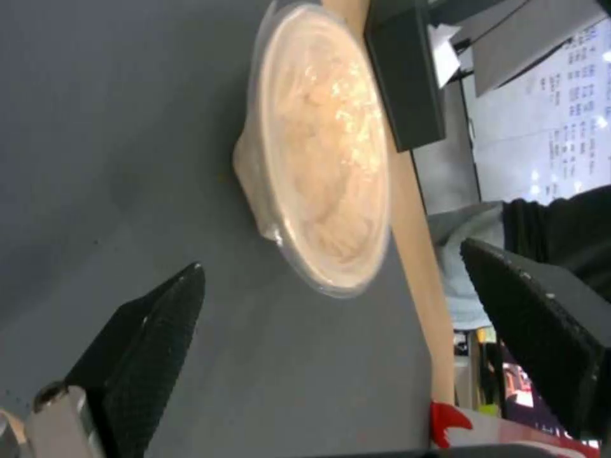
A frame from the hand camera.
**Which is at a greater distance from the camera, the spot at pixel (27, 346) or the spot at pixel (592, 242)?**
the spot at pixel (592, 242)

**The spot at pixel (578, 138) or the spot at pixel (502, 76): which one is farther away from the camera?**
the spot at pixel (578, 138)

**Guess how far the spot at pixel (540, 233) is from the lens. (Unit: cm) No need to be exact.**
107 cm

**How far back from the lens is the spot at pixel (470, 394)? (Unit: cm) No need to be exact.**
150 cm

